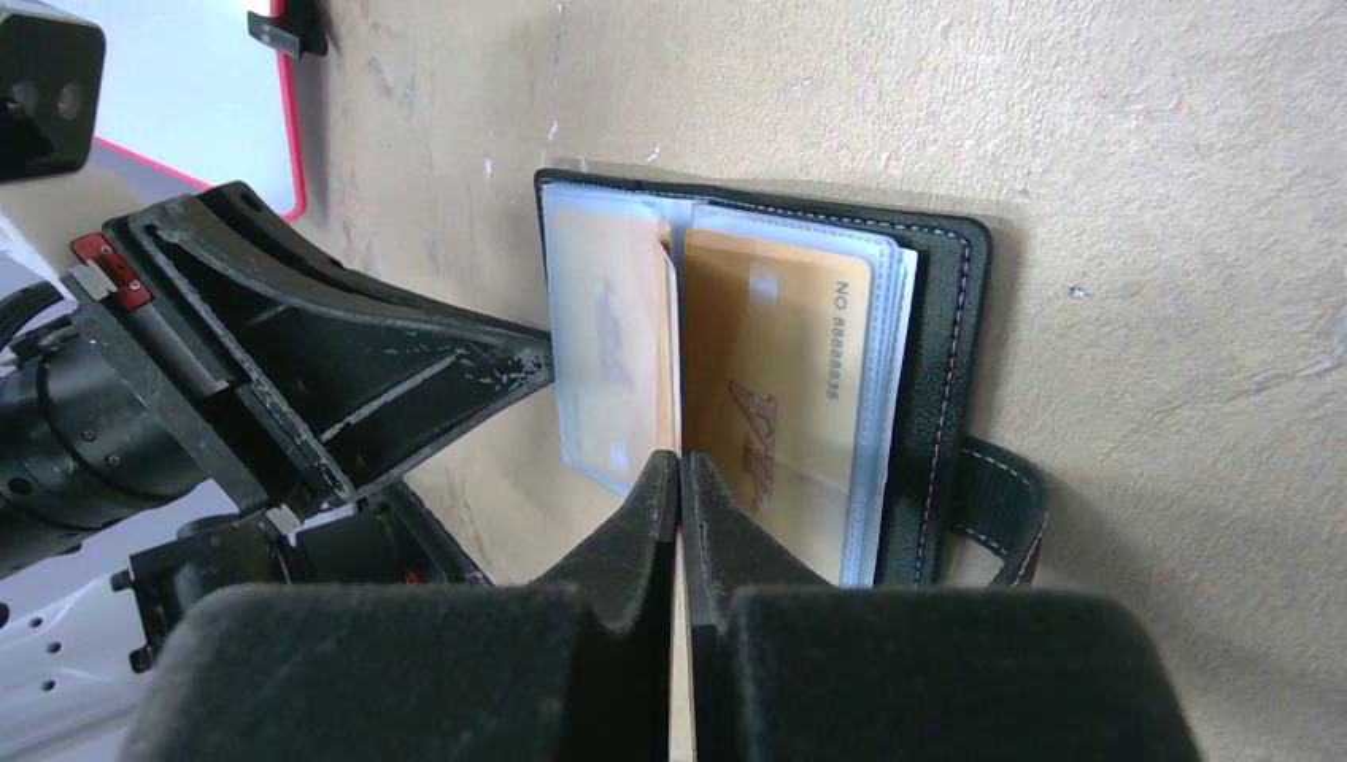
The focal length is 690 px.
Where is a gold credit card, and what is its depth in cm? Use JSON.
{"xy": [610, 269], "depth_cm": 19.8}
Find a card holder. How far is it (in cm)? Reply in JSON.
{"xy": [914, 413], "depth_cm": 13.5}
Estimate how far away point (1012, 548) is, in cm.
13.0
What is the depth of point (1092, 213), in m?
0.109
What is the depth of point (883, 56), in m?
0.130
